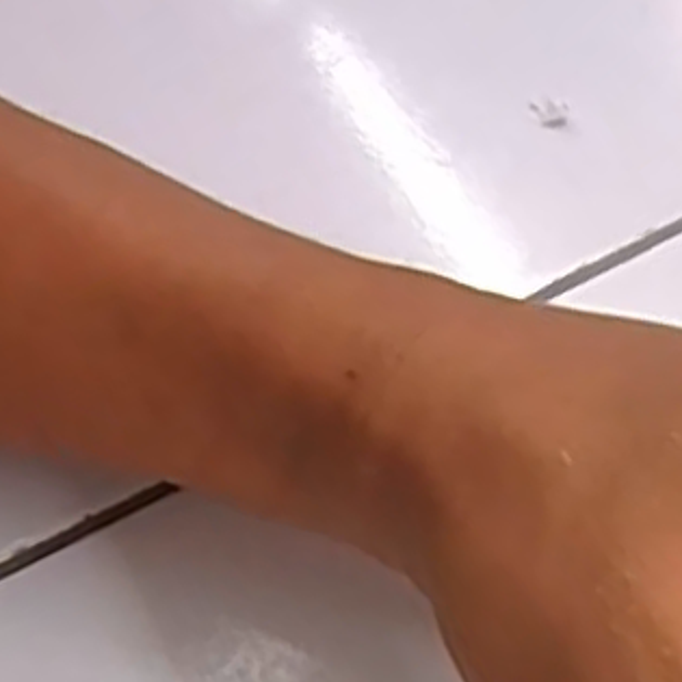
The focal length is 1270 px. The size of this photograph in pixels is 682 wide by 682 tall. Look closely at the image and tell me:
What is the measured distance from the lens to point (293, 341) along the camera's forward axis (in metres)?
0.199

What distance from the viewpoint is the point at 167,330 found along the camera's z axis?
0.208 meters

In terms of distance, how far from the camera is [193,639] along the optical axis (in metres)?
0.250

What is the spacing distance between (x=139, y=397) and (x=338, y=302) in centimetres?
3.9

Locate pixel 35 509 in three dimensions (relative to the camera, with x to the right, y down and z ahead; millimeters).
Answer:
(-61, 33, 258)

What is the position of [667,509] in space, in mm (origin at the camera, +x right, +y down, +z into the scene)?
(41, 21, 164)

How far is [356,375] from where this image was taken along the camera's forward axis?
0.196 meters

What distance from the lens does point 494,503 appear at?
17.7 centimetres

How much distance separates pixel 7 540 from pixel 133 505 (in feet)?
0.083

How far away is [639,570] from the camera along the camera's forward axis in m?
0.161

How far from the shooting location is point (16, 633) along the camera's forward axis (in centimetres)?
25.0

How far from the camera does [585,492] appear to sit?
170mm

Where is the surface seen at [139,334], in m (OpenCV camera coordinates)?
(-0.033, -0.001, 0.211)

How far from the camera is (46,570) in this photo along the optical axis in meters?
0.257
